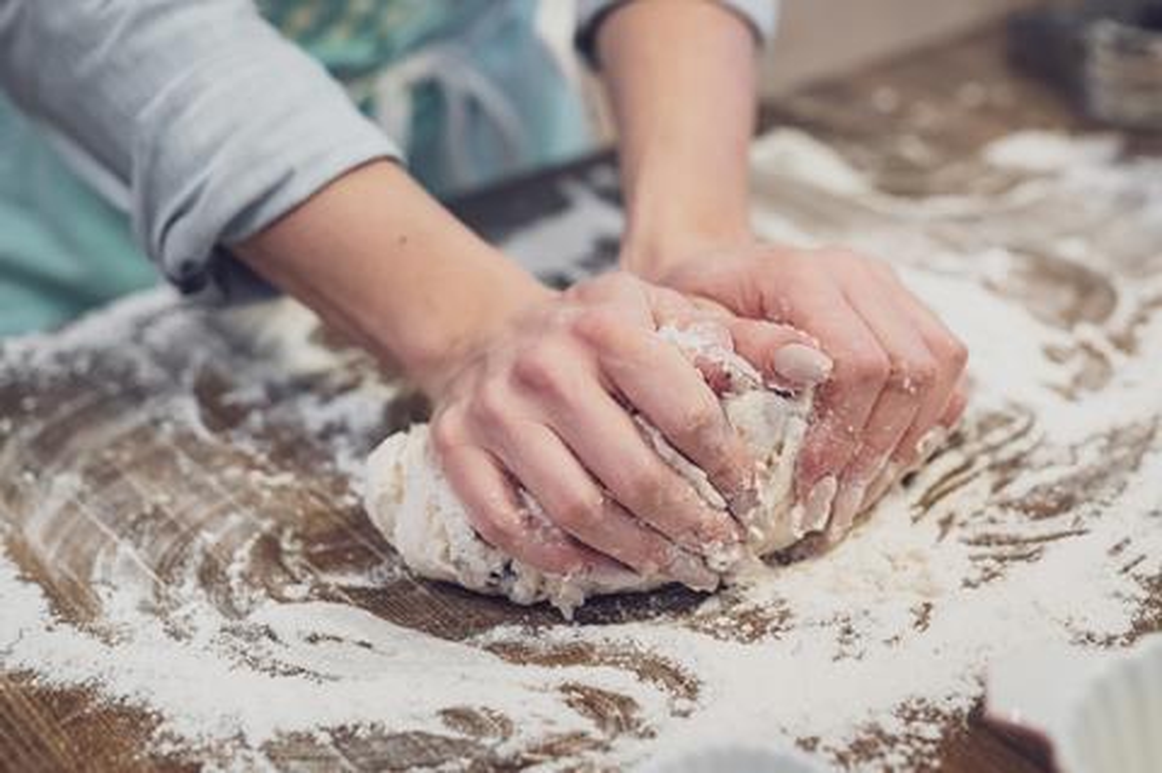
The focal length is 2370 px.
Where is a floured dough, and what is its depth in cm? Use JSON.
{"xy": [492, 570], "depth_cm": 107.2}
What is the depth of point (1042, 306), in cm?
130.3
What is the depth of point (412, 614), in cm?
107.8
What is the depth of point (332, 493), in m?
1.171
